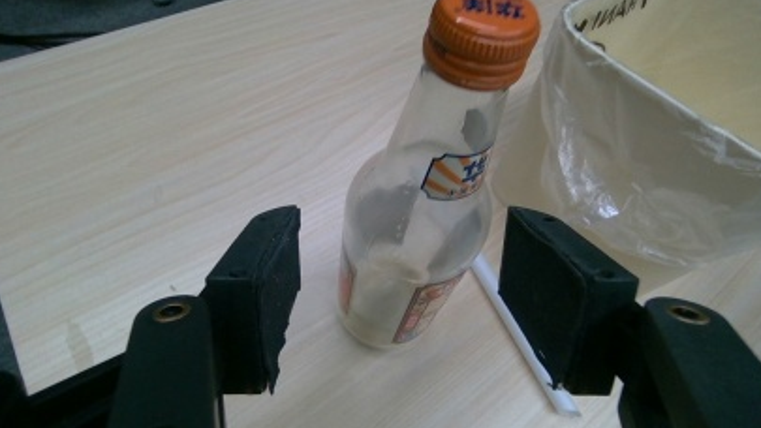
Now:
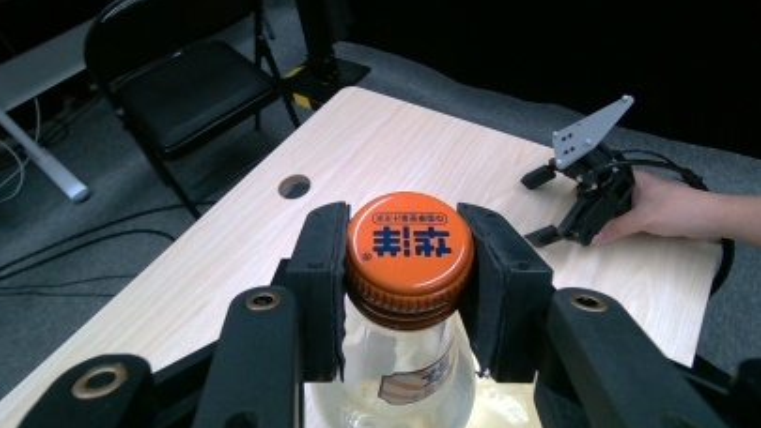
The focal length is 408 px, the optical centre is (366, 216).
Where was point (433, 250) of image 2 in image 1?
moved
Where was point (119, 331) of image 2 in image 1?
[234, 25]
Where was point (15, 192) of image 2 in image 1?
out of view
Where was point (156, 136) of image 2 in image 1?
out of view
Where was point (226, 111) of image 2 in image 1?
out of view
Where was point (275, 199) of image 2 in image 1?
out of view
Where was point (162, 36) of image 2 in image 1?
out of view
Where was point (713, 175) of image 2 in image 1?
out of view
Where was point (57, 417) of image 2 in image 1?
on the gripper
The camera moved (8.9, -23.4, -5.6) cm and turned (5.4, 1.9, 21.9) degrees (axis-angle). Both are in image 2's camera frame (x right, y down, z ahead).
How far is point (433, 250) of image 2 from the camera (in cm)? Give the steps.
In image 1: it moved, so can't triangulate
Estimated depth ≈ 8.8 cm
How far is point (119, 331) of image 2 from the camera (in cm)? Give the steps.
In image 1: (234, 25)
Lens distortion: small
With the camera's turn undone = (234, 25) rotated by (-5.4, -1.9, -21.9) degrees = (170, 130)
Shift in y = 130 − 331 = -201 px
Pixels from centre = 130 − 216 = -86 px
Depth = (focal length × move down − pixels from centre × move ahead) / shift = (408 × (-23.4) − (-86) × (-5.6)) / (-201) = (-9547.2 − 481.6) / (-201) = -10028.8 / (-201) = 49.9 cm
